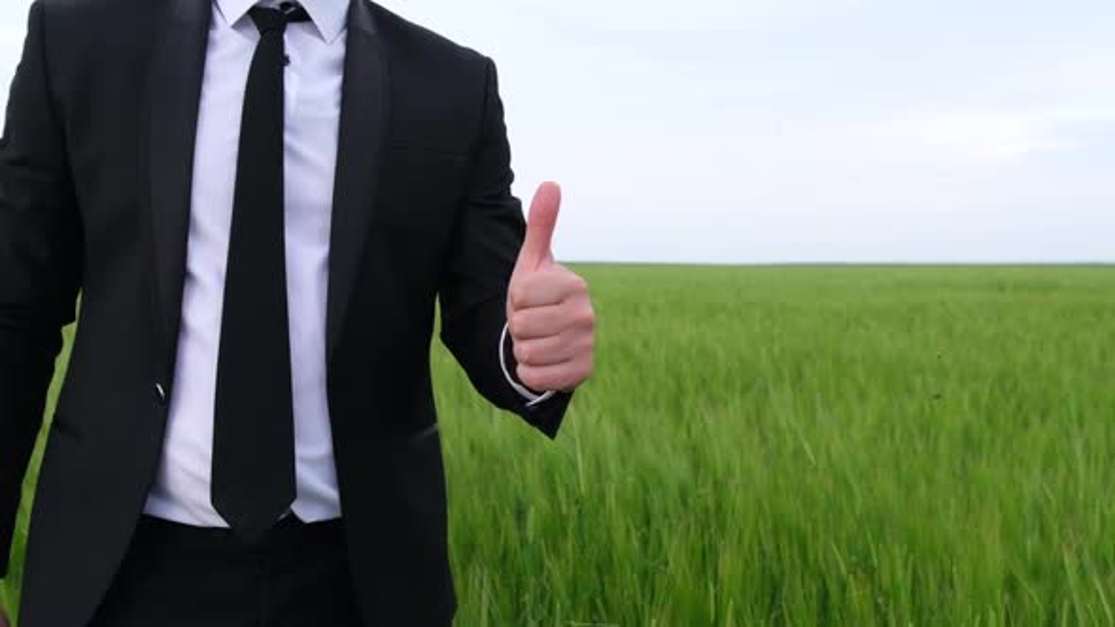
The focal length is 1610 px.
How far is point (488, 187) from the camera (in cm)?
150.3
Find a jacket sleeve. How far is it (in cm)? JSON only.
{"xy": [490, 269], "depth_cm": 146.4}
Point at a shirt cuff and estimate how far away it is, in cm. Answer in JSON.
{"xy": [513, 380], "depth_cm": 138.5}
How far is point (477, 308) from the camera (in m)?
1.477
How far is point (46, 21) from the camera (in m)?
1.433
